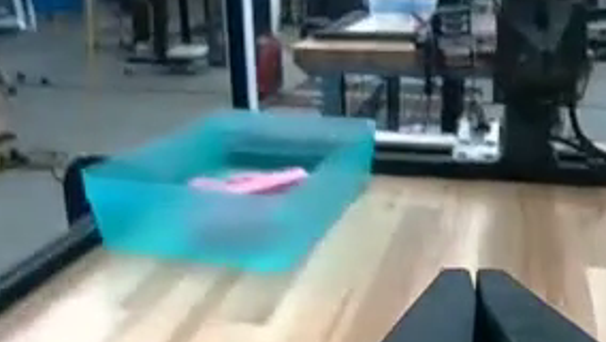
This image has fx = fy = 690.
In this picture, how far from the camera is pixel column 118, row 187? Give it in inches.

22.8 inches

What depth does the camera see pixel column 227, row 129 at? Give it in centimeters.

80.3 centimeters

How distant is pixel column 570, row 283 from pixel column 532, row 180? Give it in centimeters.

24.0 centimeters

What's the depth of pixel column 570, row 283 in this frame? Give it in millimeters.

507 millimeters

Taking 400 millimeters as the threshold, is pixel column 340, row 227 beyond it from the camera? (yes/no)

Yes

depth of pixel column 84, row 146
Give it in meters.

3.923 meters

